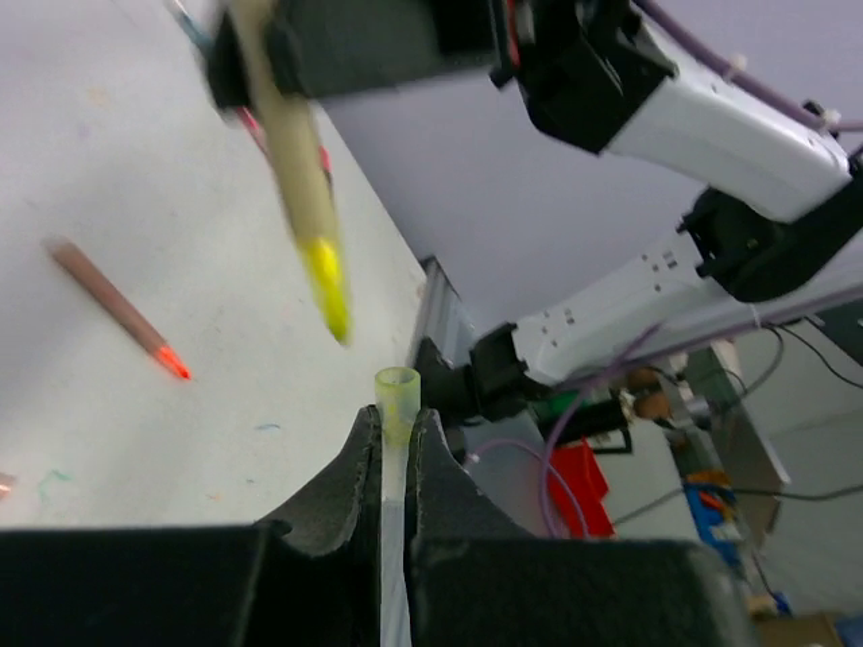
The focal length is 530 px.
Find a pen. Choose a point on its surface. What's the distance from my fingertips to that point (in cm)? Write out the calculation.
Where the fingertips would meet: pixel (410, 414), depth ~ 14.8 cm
Pen: pixel (64, 252), depth ~ 28.4 cm
Forward = object depth - fingertip depth = 28.4 - 14.8 = 13.6 cm
Right of the fingertips ~ -19.7 cm
Down from the fingertips ~ -6.5 cm
Straight-line distance = sqrt(forward**2 + right**2 + down**2) = sqrt(13.6**2 + (-19.7)**2 + (-6.5)**2) = 24.8 cm
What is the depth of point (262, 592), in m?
0.032
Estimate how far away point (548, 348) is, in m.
0.505
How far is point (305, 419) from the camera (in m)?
0.426
